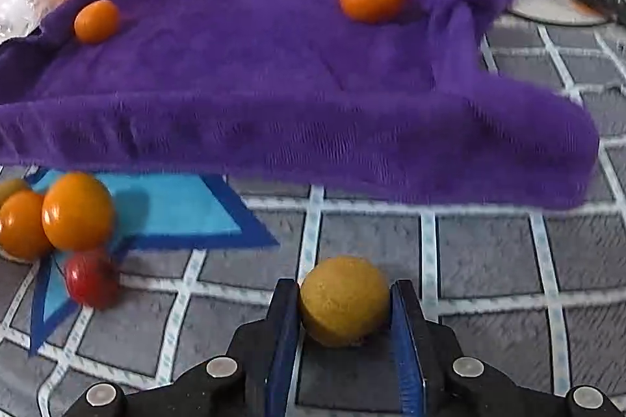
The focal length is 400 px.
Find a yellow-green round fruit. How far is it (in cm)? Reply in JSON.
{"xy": [344, 299], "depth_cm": 10.8}
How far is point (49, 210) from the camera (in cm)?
13.1
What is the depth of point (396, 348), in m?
0.101
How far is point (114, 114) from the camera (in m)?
0.151
